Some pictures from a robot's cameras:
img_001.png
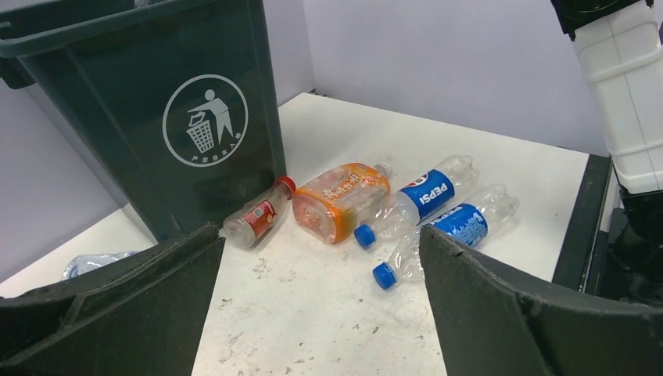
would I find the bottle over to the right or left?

right

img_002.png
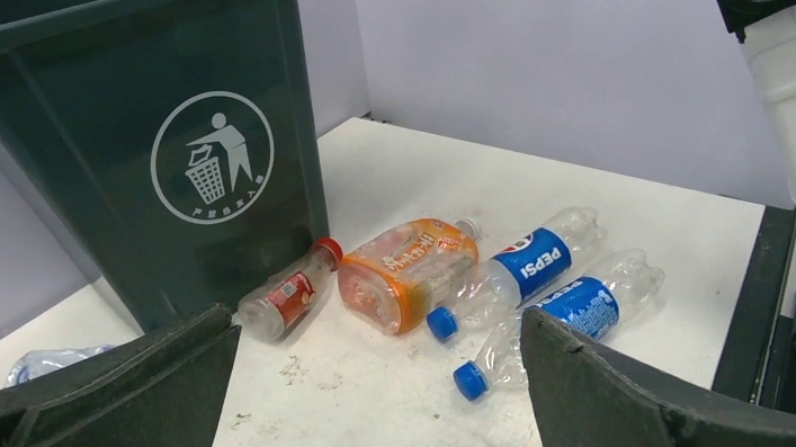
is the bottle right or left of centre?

right

